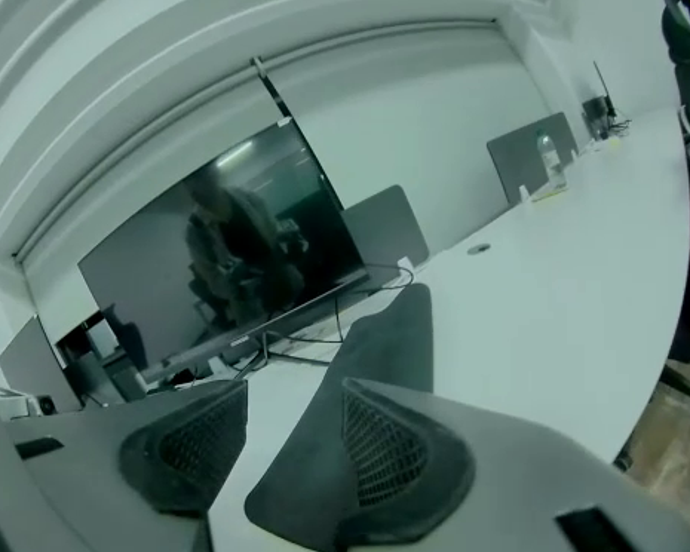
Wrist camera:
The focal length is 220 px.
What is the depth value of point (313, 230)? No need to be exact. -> 17in.
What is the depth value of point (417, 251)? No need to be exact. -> 26in.
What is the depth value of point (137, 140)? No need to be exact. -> 24in.
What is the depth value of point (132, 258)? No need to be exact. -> 14in.
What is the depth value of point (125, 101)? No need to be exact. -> 17in.
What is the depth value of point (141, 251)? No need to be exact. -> 14in.
